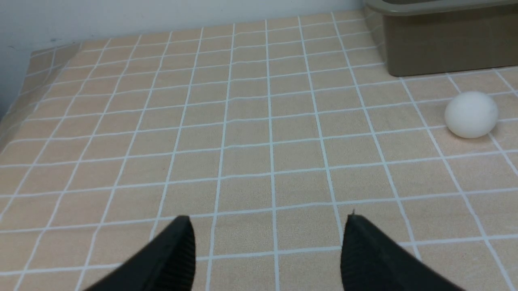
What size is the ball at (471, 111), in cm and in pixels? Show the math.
True size ~ 4.0 cm
Edges: (471, 91), (471, 138)
Size in the image = 138 - 91 = 47 px
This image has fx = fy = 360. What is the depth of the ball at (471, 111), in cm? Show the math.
Depth = focal length * true size / size in the image = 360 * 4.0 / 47 = 30.6 cm
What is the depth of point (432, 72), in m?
0.39
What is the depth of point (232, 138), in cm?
35.2
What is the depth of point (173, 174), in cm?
32.6
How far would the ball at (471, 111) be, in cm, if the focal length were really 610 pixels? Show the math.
Depth = focal length * true size / size in the image = 610 * 4.0 / 47 = 51.9 cm
